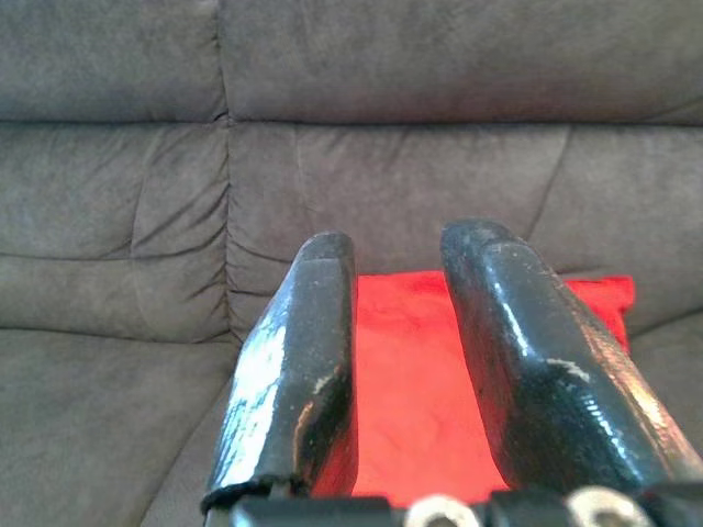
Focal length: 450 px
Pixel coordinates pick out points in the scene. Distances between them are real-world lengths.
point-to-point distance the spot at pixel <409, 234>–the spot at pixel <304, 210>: 13.7 centimetres
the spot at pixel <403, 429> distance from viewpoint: 37.1 centimetres
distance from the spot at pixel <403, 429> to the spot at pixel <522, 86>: 36.4 centimetres
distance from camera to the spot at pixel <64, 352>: 64.4 centimetres
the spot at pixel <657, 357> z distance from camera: 47.9 centimetres
